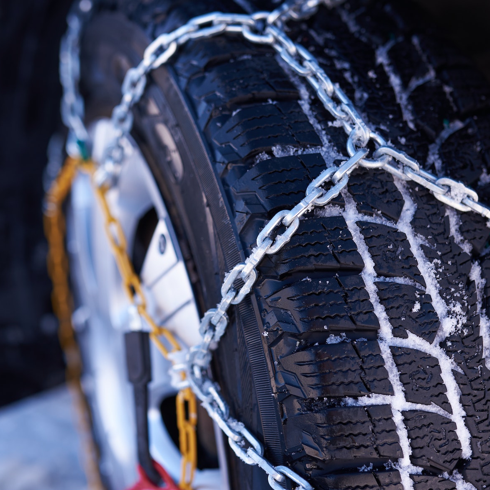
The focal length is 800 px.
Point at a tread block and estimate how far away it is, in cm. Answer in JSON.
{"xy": [322, 303], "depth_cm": 34.6}
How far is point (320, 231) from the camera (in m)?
0.353
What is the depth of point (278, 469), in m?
0.348
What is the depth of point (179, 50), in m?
0.403
